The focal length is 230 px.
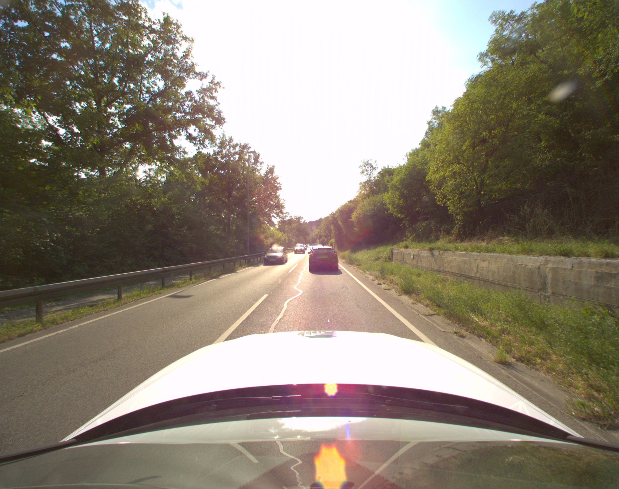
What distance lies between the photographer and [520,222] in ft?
25.3

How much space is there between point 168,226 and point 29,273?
6.72m

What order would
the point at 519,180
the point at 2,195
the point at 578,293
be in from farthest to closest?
the point at 519,180 > the point at 2,195 > the point at 578,293

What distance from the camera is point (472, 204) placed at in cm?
1013

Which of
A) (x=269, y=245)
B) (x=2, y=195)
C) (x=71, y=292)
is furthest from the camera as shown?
(x=269, y=245)

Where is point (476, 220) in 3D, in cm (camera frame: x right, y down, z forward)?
(750, -101, 1068)

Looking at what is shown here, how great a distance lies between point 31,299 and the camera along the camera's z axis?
4.74 metres

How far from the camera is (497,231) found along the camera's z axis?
28.7ft

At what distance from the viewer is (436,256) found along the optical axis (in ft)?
30.3

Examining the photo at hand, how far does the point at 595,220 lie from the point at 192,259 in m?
21.2

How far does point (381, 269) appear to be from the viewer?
10773mm

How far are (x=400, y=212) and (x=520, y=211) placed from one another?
33.7ft

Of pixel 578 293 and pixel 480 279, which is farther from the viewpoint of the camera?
pixel 480 279

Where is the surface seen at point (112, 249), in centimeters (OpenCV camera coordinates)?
(-899, 29, 1033)

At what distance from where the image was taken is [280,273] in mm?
12807

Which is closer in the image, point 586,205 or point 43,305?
point 586,205

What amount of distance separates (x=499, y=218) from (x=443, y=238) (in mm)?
3283

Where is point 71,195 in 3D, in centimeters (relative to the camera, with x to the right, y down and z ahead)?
(-1032, -199, 986)

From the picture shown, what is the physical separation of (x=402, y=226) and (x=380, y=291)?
1681 cm

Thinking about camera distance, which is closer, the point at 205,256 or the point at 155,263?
the point at 155,263

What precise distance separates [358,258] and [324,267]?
7108 millimetres

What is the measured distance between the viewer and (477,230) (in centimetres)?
1041

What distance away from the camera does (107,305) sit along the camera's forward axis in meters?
6.31
